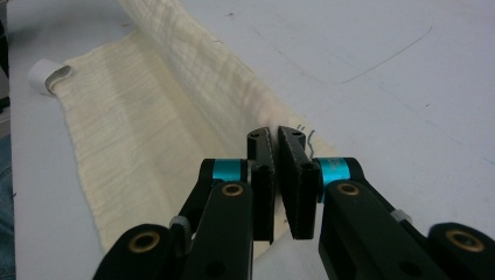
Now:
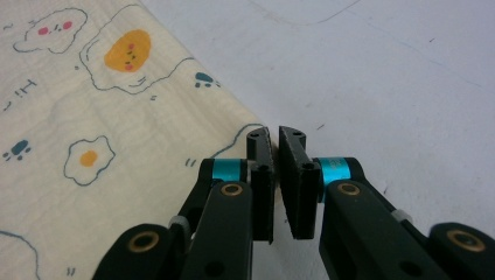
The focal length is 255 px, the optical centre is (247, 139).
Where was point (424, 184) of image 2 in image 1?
[416, 213]
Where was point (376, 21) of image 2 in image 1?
[386, 86]
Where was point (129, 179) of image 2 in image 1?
hidden
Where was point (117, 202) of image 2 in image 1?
hidden
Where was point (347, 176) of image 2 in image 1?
on the gripper
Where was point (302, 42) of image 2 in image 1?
[329, 97]
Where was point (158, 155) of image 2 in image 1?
hidden
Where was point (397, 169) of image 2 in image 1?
[397, 200]
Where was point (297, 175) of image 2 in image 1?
on the gripper
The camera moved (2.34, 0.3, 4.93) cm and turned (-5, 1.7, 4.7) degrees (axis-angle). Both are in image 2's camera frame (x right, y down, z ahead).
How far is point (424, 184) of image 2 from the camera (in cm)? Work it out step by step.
Match in image 1: (416, 213)
Lens distortion: small
With the camera's turn undone = (416, 213) rotated by (5, -1.7, -4.7) degrees = (407, 175)
Shift in x = 407 − 424 = -17 px
Pixels from centre = 407 − 247 = 160 px
Depth = (focal length × move right − pixels from centre × move ahead) / shift = (255 × 2.34 − 160 × 4.93) / (-17) = (596.7 − 788.8) / (-17) = -192.1 / (-17) = 11.3 cm
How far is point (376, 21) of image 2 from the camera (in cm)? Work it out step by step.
Match in image 1: (386, 86)
Lens distortion: small
With the camera's turn undone = (386, 86) rotated by (5, -1.7, -4.7) degrees = (374, 52)
Shift in y = 52 − 21 = 31 px
Pixels from centre = 52 − 139 = -87 px
Depth = (focal length × move down − pixels from centre × move ahead) / shift = (255 × 0.3 − (-87) × 4.93) / 31 = (76.5 − (-428.91)) / 31 = 505.41 / 31 = 16.3 cm
